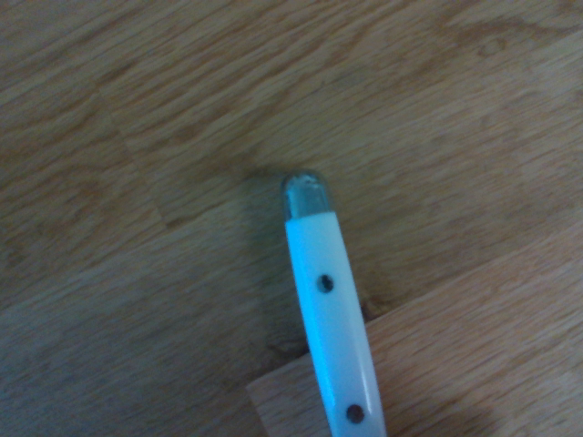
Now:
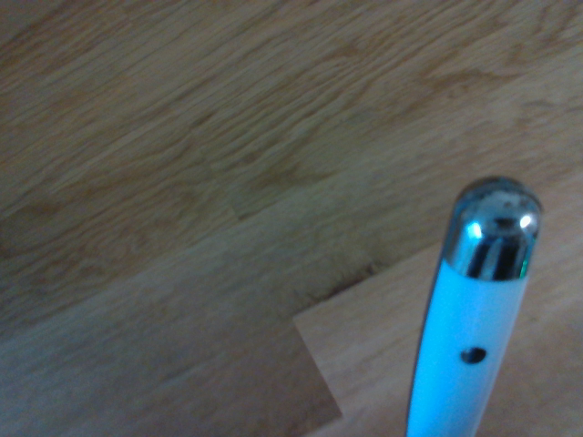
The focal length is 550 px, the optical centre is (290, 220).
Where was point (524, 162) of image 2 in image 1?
out of view
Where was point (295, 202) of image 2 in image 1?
[254, 203]
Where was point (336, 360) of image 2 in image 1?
out of view
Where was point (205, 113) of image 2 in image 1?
[118, 64]
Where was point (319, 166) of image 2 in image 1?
[290, 149]
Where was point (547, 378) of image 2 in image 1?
out of view
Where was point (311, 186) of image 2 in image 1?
[279, 179]
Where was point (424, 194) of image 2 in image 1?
[444, 195]
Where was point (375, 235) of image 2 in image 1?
[372, 254]
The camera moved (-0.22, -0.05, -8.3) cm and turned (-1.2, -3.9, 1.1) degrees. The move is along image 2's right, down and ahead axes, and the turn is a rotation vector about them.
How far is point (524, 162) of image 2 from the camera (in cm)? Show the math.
In image 1: out of view, so can't triangulate
Depth: about 24.8 cm
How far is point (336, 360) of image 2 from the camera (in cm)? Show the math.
In image 1: out of view, so can't triangulate
Depth: about 24.6 cm
